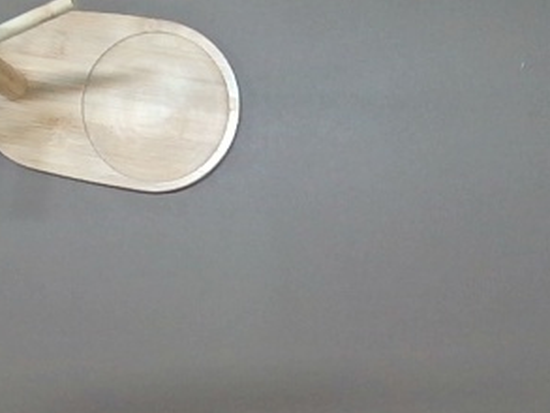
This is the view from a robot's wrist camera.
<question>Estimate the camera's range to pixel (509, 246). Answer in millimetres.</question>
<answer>612</answer>
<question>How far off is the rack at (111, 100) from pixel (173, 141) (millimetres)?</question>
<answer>60</answer>
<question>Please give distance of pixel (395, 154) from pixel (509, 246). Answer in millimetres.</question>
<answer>120</answer>
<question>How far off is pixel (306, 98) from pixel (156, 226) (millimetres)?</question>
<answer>160</answer>
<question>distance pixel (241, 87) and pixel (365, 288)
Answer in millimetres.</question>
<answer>192</answer>
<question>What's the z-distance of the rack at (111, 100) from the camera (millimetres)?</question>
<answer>593</answer>
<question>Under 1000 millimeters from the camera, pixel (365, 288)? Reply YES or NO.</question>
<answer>YES</answer>
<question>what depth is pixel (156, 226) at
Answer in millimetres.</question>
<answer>600</answer>
